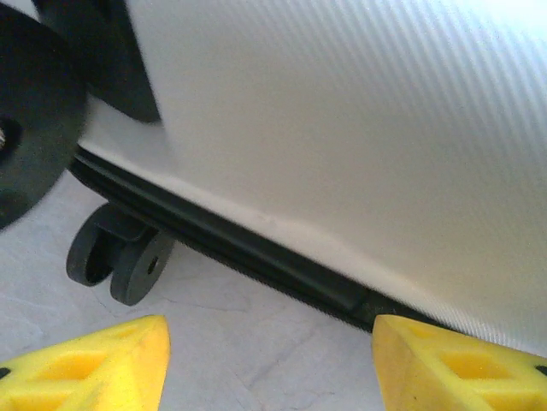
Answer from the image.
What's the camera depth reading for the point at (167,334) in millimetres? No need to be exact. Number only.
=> 93
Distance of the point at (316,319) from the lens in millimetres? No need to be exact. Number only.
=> 244
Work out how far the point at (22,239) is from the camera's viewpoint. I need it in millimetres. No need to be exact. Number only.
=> 242
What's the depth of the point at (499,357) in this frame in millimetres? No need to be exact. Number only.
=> 66
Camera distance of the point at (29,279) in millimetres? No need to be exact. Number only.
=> 235
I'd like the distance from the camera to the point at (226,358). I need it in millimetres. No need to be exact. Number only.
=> 232
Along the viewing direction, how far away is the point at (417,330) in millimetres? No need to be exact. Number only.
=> 79
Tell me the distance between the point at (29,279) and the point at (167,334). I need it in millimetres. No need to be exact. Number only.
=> 201
